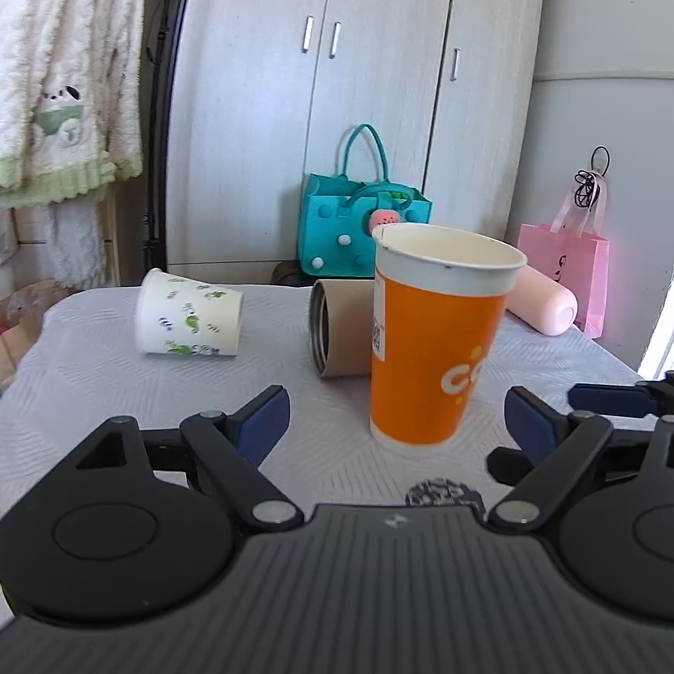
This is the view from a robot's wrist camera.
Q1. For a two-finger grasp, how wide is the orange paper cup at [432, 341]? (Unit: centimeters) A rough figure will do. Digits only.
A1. 7

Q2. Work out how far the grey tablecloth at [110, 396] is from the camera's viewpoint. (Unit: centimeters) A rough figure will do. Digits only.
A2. 24

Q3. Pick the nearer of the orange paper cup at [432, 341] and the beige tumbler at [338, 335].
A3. orange paper cup

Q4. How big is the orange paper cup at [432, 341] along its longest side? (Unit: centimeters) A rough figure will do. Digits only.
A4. 13

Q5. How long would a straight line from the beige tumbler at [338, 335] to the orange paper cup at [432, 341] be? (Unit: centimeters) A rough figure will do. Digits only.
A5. 9

